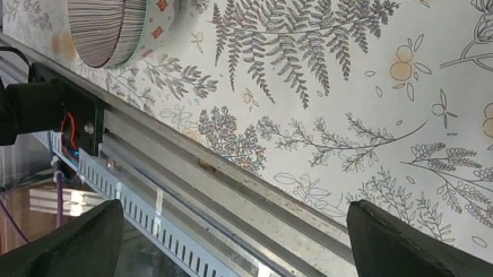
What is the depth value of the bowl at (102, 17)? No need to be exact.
16 inches

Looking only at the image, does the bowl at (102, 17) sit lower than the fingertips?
no

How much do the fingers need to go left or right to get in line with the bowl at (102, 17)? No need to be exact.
left 5 inches

